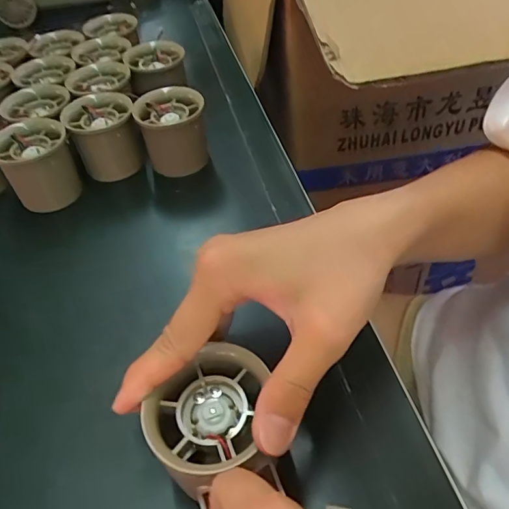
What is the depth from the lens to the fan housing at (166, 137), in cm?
38.3
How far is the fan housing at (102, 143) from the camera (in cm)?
38.3
